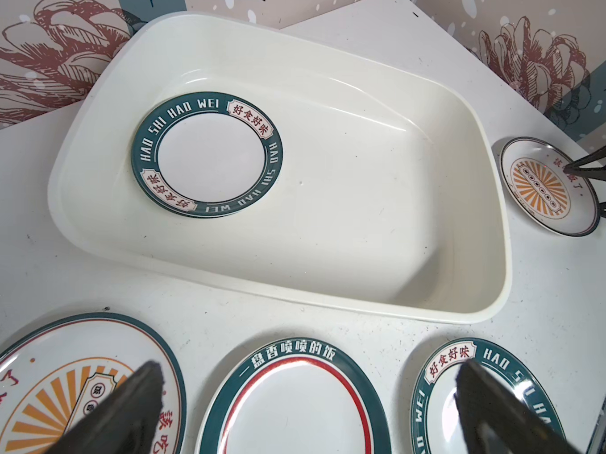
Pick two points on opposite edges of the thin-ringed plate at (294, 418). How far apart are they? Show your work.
Actual size ≈ 16.7 cm
Edges: (209, 406), (381, 406)
Size in pixels = 381 − 209 = 172 px
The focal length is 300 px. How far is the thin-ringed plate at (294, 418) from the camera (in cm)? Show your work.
Depth = focal length × actual size / size in pixels = 300 × 16.7 / 172 = 29.1 cm
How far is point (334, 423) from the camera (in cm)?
29.8
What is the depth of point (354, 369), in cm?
31.4
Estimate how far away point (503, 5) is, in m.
0.63
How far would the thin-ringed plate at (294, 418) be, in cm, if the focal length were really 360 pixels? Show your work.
Depth = focal length × actual size / size in pixels = 360 × 16.7 / 172 = 35.0 cm
